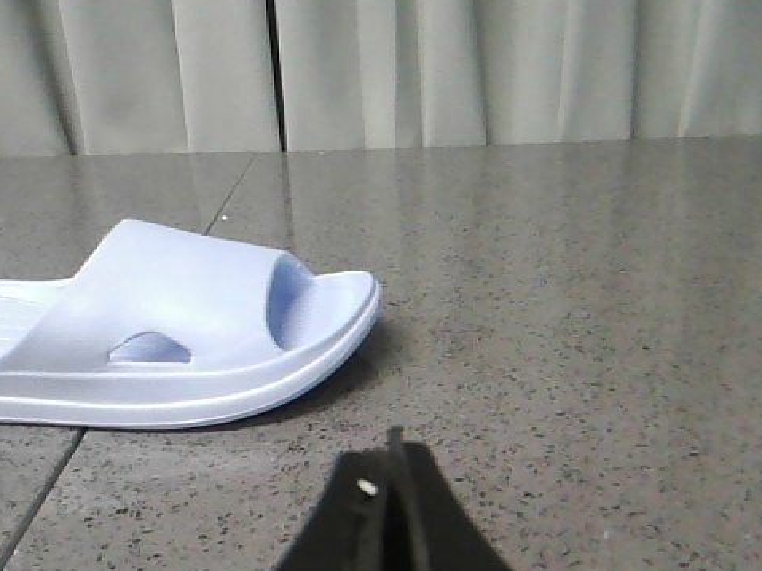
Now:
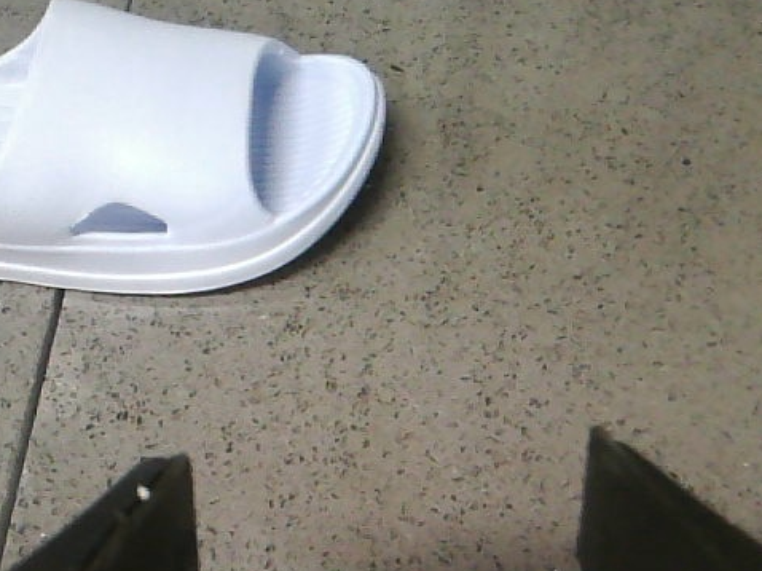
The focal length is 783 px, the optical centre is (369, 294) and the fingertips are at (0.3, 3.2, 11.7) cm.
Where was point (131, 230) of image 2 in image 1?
[159, 359]
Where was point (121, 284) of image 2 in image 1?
[140, 416]
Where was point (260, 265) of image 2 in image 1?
[269, 394]
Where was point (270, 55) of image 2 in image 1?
[288, 265]
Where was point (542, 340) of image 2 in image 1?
[532, 453]
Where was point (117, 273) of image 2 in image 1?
[138, 402]
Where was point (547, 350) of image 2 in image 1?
[537, 459]
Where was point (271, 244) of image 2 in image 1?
[280, 374]
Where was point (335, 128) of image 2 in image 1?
[340, 308]
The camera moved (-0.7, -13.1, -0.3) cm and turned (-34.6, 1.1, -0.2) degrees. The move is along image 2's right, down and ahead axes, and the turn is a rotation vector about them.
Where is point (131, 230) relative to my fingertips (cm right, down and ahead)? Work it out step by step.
In image 1: (159, 359)
Lens distortion: small
With the camera's turn undone = (159, 359) rotated by (34.6, -1.1, 0.2) degrees = (110, -158)
Disparity in y = -158 − 230 = -388 px
Pixels from centre = -158 − 294 = -452 px
Depth = (focal length × move down − pixels from centre × move ahead) / disparity = (783 × (-13.1) − (-452) × (-0.3)) / (-388) = (-10257.3 − 135.6) / (-388) = -10392.9 / (-388) = 26.8 cm
Right of the camera = (x − centre x) × depth / focal length = (131 − 369) × 26.8 / 783 = -8.1 cm
Down from the camera = (y − centre y) × depth / focal length = (230 − 294) × 26.8 / 783 = -2.2 cm
From the fingertips = (right, down, depth) − fingertips = (-8.1, -2.2, 26.8) − (0.3, 3.2, 11.7) = (-8.4, -5.4, 15.1) cm
Between the fingers? no
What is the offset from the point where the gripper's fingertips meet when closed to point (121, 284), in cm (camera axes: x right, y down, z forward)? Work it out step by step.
In image 1: (140, 416)
Lens distortion: small
With the camera's turn undone = (140, 416) rotated by (34.6, -1.1, 0.2) degrees = (100, -85)
Disparity in y = -85 − 284 = -369 px
Pixels from centre = -85 − 294 = -379 px
Depth = (focal length × move down − pixels from centre × move ahead) / disparity = (783 × (-13.1) − (-379) × (-0.3)) / (-369) = (-10257.3 − 113.7) / (-369) = -10371 / (-369) = 28.1 cm
Right of the camera = (x − centre x) × depth / focal length = (121 − 369) × 28.1 / 783 = -8.9 cm
Down from the camera = (y − centre y) × depth / focal length = (284 − 294) × 28.1 / 783 = -0.4 cm
From the fingertips = (right, down, depth) − fingertips = (-8.9, -0.4, 28.1) − (0.3, 3.2, 11.7) = (-9.2, -3.6, 16.4) cm
Between the fingers? no
